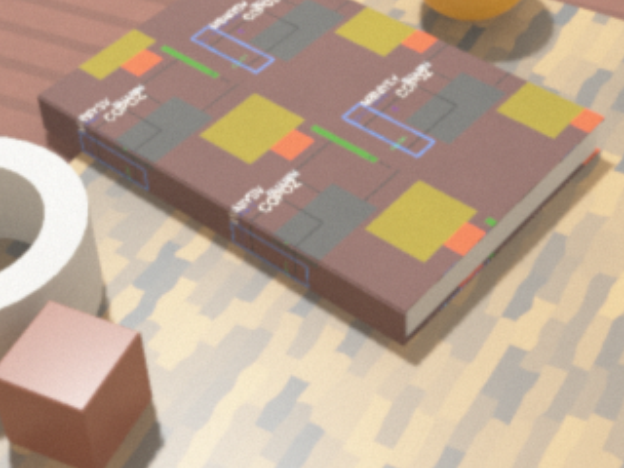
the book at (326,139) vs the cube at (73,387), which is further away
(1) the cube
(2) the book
(2) the book
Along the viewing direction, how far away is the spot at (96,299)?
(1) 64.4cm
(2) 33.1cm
(1) 64.4cm
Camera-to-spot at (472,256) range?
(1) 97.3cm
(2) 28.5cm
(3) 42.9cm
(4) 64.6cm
(4) 64.6cm
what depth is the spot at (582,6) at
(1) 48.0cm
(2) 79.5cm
(2) 79.5cm
